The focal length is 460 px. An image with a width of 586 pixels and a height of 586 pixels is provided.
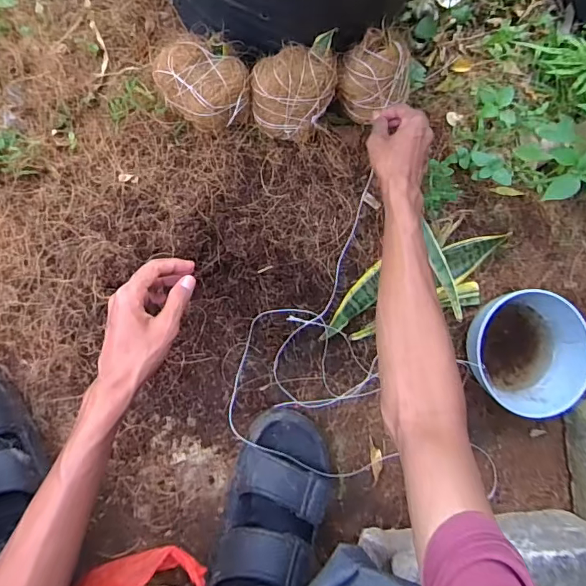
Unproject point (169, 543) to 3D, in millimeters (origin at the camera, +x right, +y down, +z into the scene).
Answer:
(-153, 297, 603)

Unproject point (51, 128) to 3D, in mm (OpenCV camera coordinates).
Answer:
(-301, -204, 531)

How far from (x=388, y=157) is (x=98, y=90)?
0.37 m

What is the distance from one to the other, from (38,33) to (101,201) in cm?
23.8

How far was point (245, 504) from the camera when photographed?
575 millimetres

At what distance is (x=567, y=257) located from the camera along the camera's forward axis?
2.195 feet

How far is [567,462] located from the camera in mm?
684

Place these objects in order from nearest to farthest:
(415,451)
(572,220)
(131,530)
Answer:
(415,451) → (131,530) → (572,220)

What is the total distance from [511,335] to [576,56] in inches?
15.06

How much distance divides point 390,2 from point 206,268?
36.5cm

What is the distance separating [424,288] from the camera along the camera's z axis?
44.1 cm

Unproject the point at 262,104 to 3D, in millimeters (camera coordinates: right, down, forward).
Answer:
(-37, -226, 525)

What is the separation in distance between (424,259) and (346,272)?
0.558ft

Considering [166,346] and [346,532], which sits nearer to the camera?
[166,346]

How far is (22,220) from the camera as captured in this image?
52.9 centimetres

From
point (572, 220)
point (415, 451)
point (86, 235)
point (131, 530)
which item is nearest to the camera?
point (415, 451)

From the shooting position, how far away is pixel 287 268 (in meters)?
0.58

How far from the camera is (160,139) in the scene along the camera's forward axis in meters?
0.57

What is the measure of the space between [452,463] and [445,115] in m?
0.48

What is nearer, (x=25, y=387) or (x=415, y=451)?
(x=415, y=451)

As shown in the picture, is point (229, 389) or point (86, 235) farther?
point (229, 389)

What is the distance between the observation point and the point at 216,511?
2.015 feet

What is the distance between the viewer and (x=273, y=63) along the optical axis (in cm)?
50.1
